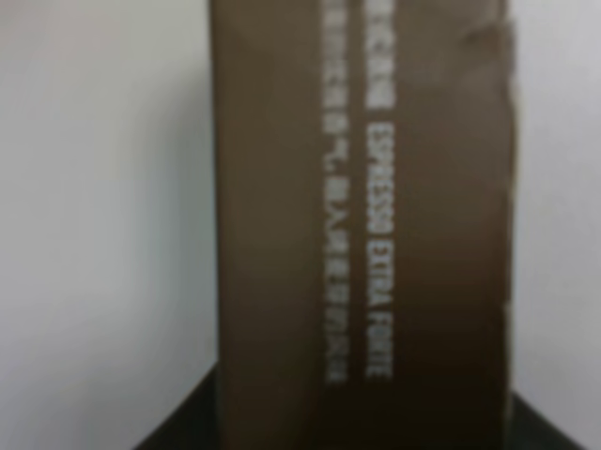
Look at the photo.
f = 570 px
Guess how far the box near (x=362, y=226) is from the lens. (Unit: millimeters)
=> 74 mm
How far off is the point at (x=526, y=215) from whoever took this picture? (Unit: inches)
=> 5.4 in
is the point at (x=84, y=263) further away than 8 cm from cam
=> yes
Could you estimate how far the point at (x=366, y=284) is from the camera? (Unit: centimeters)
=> 7.5 cm
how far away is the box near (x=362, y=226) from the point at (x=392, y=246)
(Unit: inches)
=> 0.2 in
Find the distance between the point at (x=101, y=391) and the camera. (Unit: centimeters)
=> 15.4 cm
